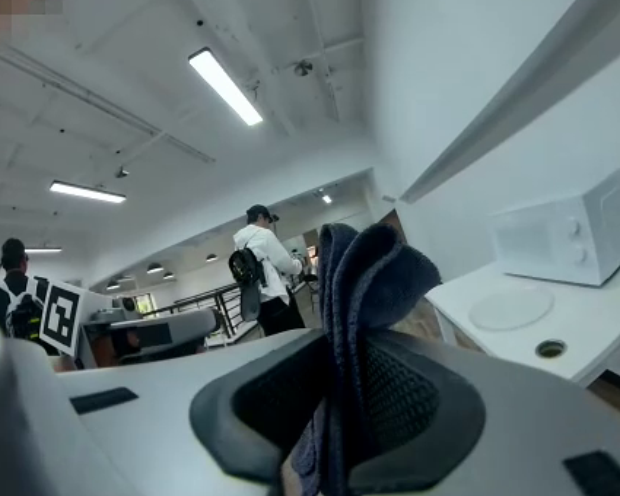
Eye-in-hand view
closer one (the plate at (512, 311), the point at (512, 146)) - The plate at (512, 311).
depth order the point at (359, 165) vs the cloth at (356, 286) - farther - The point at (359, 165).
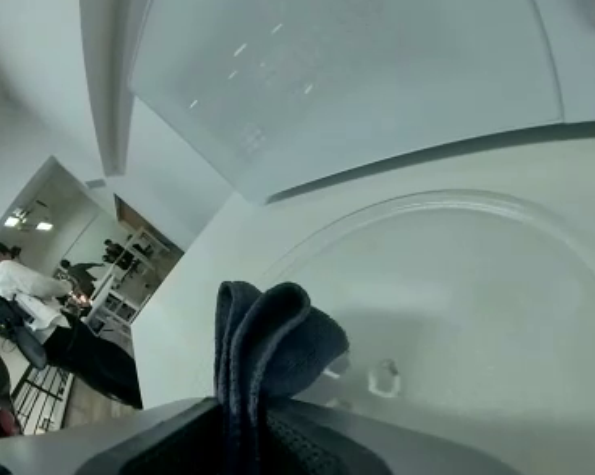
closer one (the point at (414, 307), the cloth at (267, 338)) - The cloth at (267, 338).
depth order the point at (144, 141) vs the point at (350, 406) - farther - The point at (144, 141).
